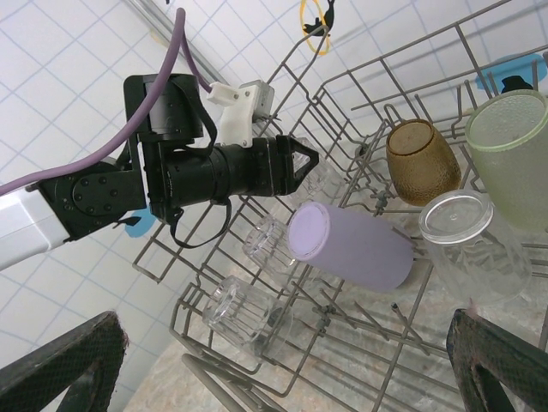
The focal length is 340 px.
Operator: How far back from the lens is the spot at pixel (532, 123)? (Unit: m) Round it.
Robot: 0.24
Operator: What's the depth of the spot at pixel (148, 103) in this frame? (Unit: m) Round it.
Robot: 0.28
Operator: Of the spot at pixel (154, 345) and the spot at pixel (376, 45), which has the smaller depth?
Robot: spot at pixel (376, 45)
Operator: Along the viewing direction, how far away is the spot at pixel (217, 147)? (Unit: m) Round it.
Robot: 0.36
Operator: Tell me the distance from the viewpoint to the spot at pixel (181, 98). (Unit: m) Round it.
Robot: 0.31
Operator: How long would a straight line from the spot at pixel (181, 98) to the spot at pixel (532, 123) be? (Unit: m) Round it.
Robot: 0.28
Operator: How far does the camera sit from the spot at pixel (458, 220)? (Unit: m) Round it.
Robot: 0.27
